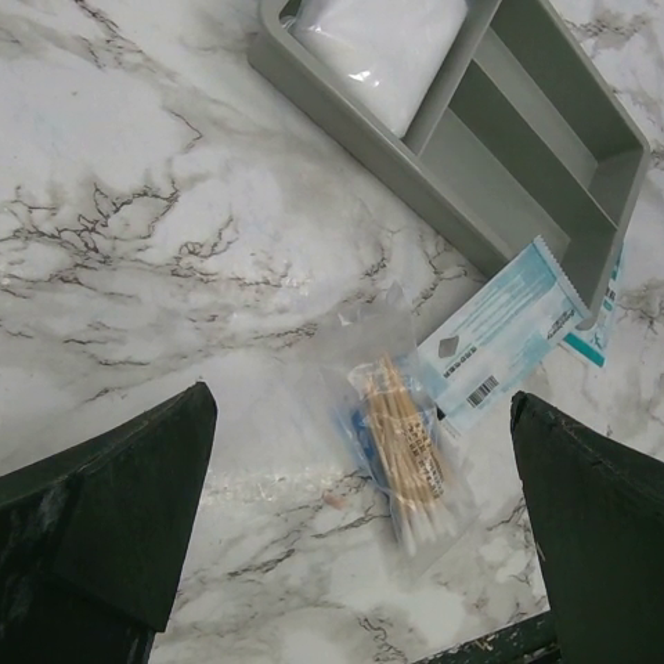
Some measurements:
To grasp the gauze dressing packet near (479, 358), the jaws have to slide right.
The off-center distance of the small packet near (386, 415) from the gripper centerline is 1 centimeter right.
In this image, the depth of the gauze dressing packet near (479, 358) is roughly 29 centimeters.
